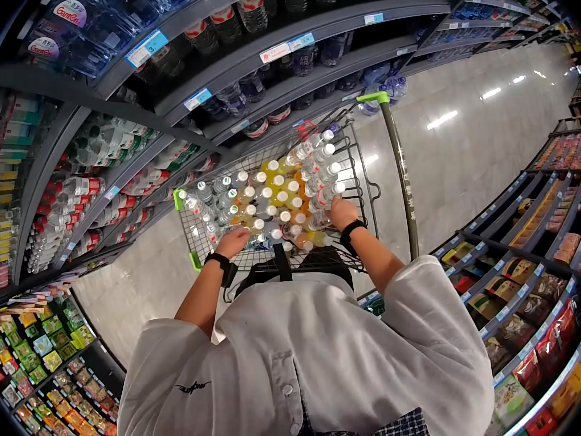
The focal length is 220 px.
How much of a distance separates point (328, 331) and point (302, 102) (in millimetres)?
1334

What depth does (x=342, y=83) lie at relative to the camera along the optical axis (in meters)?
1.207

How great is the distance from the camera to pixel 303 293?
40.3cm

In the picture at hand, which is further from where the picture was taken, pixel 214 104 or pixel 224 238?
pixel 214 104

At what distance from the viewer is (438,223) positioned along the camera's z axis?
154.8cm

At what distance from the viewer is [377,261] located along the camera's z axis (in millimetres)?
433

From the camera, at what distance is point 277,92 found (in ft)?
2.842

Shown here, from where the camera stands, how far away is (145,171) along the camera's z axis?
0.875 m

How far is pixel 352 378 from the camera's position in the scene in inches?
7.11

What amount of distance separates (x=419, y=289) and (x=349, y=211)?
33.2 centimetres

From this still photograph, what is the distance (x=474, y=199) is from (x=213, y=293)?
2.214m

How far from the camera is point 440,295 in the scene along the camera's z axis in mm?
274

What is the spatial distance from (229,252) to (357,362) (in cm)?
43.8

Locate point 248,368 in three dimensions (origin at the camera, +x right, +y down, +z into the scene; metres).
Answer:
(-0.046, 0.163, 0.200)

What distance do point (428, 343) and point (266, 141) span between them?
1371 mm

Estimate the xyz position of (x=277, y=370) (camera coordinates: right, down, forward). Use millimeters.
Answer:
(-14, 163, 199)

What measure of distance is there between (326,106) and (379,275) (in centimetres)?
124.2

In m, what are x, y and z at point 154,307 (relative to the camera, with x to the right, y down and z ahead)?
(-1.334, 0.886, 1.779)

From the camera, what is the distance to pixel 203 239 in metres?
0.982
